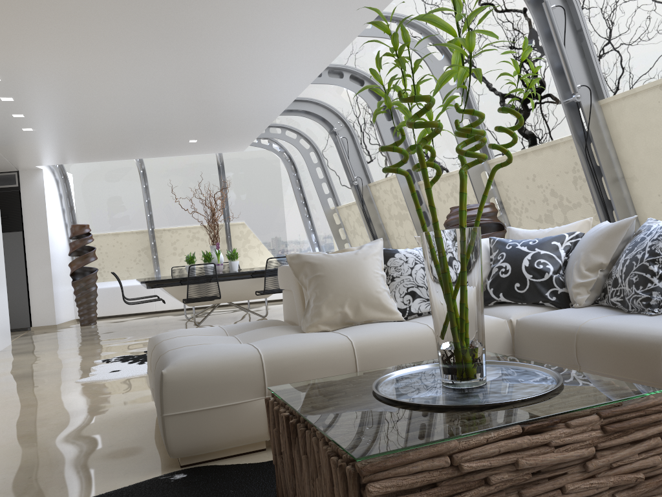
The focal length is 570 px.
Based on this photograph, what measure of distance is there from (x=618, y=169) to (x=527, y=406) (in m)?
3.72

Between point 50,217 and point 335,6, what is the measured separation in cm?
803

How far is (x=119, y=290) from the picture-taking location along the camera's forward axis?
11.5 metres

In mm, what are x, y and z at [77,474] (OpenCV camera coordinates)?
(-1150, 1027, 2605)

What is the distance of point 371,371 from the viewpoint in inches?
88.1

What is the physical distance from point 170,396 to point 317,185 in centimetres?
811

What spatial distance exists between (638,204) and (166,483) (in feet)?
13.5

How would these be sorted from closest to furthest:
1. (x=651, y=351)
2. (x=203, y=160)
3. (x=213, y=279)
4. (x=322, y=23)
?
(x=651, y=351) < (x=322, y=23) < (x=213, y=279) < (x=203, y=160)

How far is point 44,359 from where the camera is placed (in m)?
6.45

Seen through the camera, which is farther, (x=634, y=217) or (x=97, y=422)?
(x=97, y=422)

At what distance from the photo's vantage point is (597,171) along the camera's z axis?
4.71m

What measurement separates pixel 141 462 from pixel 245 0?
3.40 m

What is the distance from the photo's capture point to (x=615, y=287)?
2.88 m

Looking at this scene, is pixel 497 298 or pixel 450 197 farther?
pixel 450 197

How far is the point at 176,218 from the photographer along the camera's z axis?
38.9 ft

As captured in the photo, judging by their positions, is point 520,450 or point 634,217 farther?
point 634,217

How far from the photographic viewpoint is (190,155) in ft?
37.4

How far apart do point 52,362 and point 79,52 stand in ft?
10.7

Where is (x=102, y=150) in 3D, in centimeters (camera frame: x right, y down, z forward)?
(-372, -159, 933)

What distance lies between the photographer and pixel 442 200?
7.21 m

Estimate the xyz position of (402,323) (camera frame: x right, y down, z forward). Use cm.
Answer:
(39, 41, 310)

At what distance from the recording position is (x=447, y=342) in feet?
6.13

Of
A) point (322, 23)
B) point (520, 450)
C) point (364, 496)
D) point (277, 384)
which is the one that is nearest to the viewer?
point (364, 496)
